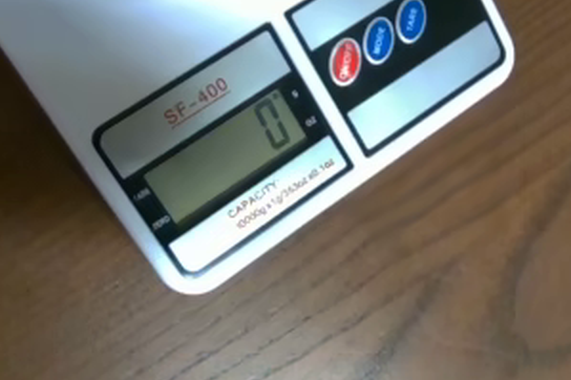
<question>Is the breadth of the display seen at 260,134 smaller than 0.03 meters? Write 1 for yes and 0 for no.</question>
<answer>1</answer>
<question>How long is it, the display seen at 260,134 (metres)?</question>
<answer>I make the display seen at 260,134 about 0.051 meters.</answer>
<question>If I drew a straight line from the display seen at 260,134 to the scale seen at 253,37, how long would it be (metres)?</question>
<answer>Straight line: 0.031 meters.</answer>
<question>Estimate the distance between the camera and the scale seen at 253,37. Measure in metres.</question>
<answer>0.198 meters or so.</answer>
